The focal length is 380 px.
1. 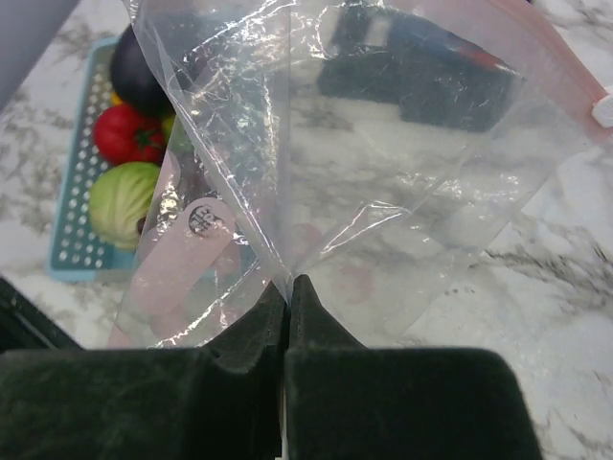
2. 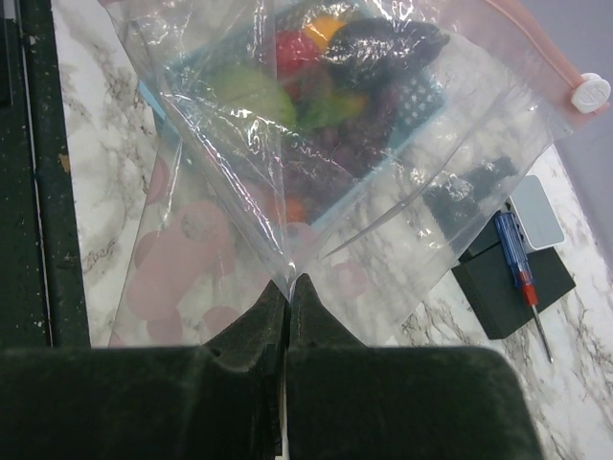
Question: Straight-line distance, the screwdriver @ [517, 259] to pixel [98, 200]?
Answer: Around 49.0 cm, point to point.

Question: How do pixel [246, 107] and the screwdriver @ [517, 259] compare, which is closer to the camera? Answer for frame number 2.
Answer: Pixel [246, 107] is closest.

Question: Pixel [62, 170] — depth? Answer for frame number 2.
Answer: Around 37.6 cm.

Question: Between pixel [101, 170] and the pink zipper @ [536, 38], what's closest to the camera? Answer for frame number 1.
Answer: The pink zipper @ [536, 38] is closest.

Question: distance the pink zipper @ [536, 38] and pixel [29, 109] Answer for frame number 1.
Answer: 70.6 cm or so.

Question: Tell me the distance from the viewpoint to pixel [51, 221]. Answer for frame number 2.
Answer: The camera is 35.7 cm from pixel [51, 221].

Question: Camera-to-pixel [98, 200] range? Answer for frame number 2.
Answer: Depth: 37.4 cm.

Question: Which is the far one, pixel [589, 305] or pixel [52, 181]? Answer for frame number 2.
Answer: It's pixel [589, 305].

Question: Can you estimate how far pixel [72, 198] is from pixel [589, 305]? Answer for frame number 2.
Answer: It's about 68.1 cm.

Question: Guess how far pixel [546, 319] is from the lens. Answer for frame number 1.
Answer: 33.0 cm or so.

